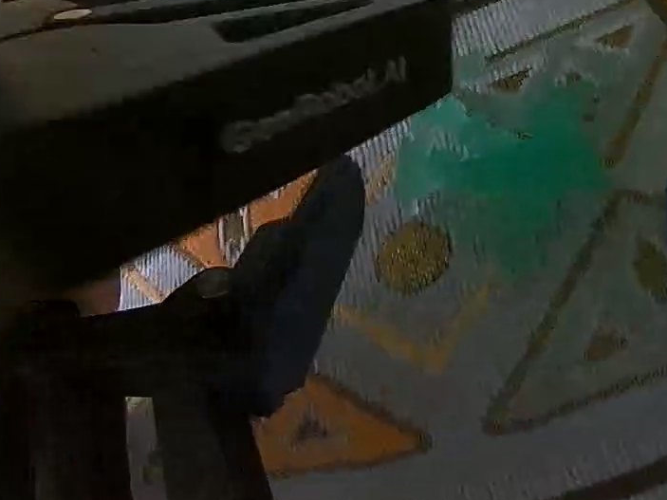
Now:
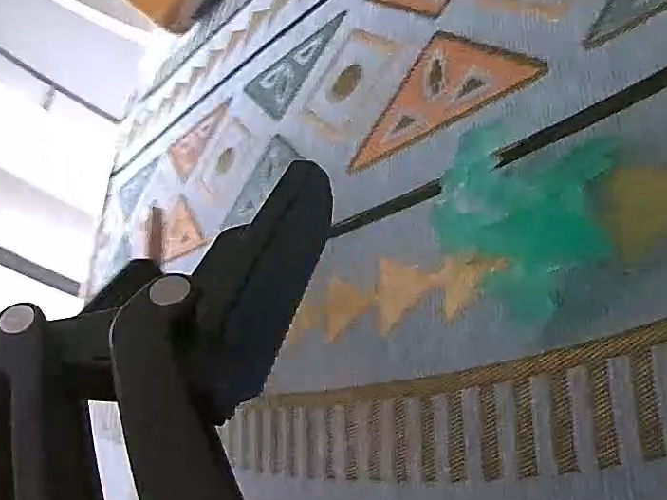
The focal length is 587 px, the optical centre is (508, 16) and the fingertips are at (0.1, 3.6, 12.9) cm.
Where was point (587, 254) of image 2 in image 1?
out of view
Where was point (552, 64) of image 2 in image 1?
[436, 440]
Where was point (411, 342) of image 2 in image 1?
out of view
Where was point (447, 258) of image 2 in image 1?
out of view
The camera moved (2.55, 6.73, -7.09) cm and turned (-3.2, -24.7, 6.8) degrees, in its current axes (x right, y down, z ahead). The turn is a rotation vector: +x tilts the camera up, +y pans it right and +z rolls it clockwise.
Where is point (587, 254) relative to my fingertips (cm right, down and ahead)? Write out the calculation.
Match in image 1: out of view, so can't triangulate
Estimated depth ≈ 12.9 cm
Right of the camera ≈ 1.9 cm
Down from the camera ≈ 5.6 cm
From the fingertips = (right, down, depth) - fingertips = (1.9, 5.6, 12.9) - (0.1, 3.6, 12.9) = (1.8, 2.0, 0.0) cm
Between the fingers? no
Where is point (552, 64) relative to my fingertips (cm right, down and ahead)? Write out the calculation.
Match in image 1: (436, 440)
Lens distortion: too large to triangulate
Estimated depth ≈ 16.8 cm
Right of the camera = (x - centre x) * depth / focal length = (552 - 508) * 16.8 / 587 = 1.3 cm
Down from the camera = (y - centre y) * depth / focal length = (64 - 16) * 16.8 / 587 = 1.4 cm
From the fingertips = (right, down, depth) - fingertips = (1.3, 1.4, 16.8) - (0.1, 3.6, 12.9) = (1.2, -2.2, 3.9) cm
Between the fingers? no
